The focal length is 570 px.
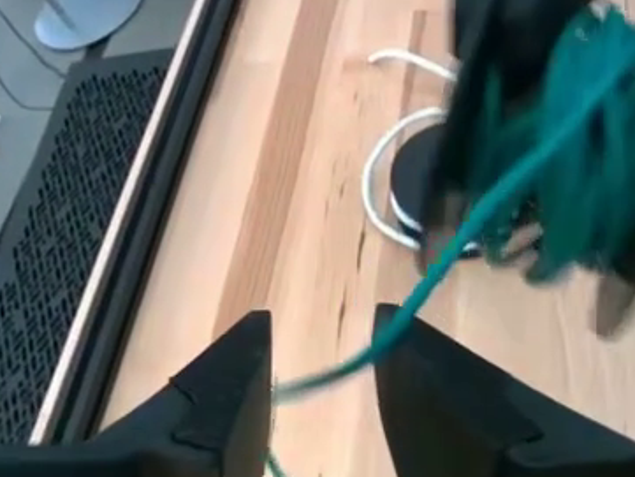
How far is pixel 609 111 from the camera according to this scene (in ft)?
0.29

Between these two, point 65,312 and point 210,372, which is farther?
point 65,312

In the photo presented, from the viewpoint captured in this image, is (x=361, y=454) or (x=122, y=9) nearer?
(x=361, y=454)

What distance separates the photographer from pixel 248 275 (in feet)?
1.09

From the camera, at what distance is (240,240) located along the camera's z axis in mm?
345

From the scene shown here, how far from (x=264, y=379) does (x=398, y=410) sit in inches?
0.94

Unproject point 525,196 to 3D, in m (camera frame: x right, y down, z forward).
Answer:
(0.034, -0.007, 0.097)

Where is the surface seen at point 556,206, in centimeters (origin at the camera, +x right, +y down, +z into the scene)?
(3.9, -0.5, 9.5)

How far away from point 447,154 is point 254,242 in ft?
0.83

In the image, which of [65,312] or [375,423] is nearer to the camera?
[375,423]

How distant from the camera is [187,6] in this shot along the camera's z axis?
65.47 inches

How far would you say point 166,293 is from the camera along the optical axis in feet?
1.11

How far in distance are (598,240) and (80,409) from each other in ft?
0.91

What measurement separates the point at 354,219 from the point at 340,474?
138 mm

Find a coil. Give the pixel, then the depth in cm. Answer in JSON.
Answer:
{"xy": [607, 122], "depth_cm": 8.8}

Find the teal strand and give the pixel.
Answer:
(350, 365)

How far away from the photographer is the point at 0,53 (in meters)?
1.78

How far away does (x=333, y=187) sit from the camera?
0.35 meters

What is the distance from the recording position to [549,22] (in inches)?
3.58
